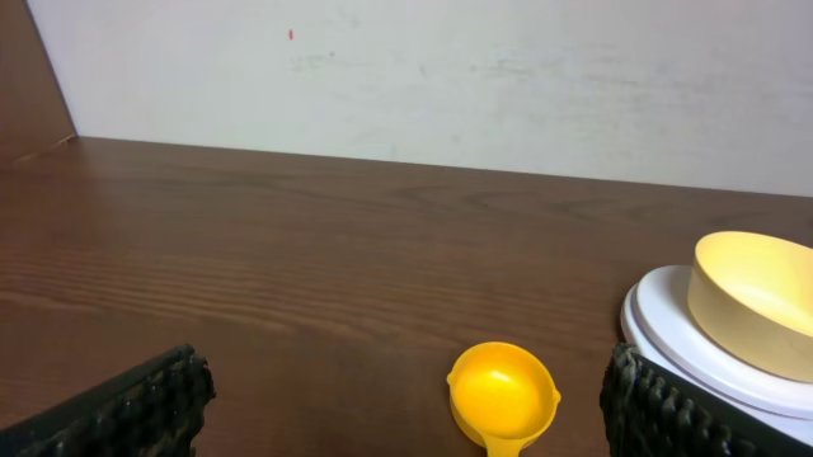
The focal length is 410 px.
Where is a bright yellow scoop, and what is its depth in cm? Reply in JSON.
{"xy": [506, 397], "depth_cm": 27.0}
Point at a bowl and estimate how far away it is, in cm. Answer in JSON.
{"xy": [752, 258], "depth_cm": 31.7}
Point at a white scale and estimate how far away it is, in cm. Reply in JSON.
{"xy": [775, 399], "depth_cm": 24.9}
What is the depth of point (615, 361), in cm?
9.6
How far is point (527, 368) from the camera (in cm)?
28.2
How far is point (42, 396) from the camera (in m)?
0.250
